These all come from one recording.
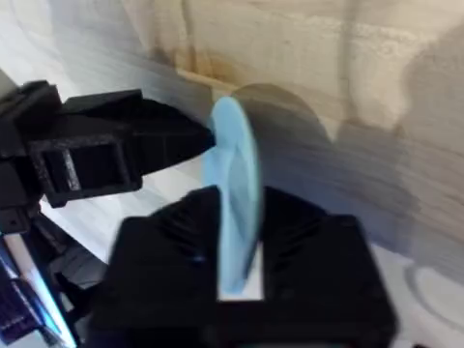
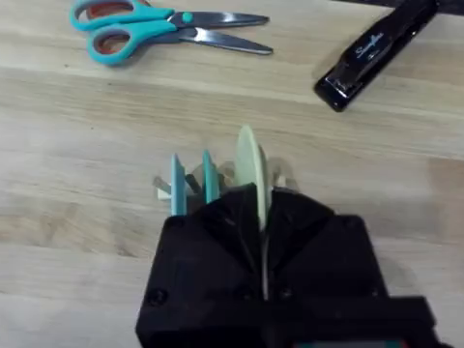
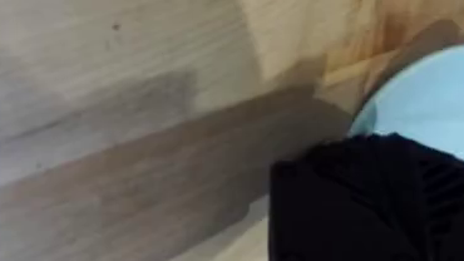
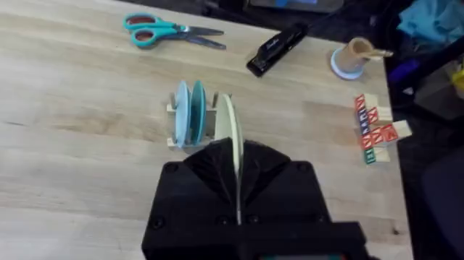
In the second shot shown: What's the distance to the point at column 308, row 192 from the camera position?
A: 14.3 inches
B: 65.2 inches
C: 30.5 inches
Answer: A
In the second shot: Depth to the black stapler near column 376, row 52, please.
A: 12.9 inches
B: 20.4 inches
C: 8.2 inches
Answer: A
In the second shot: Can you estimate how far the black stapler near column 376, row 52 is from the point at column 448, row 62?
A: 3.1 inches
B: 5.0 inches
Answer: B
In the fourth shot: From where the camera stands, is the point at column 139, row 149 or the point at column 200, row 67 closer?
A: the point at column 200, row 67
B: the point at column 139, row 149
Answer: B
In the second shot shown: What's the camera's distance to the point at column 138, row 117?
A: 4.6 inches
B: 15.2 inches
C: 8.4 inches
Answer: B
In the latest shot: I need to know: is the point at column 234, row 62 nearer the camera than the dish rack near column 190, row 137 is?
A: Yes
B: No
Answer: B
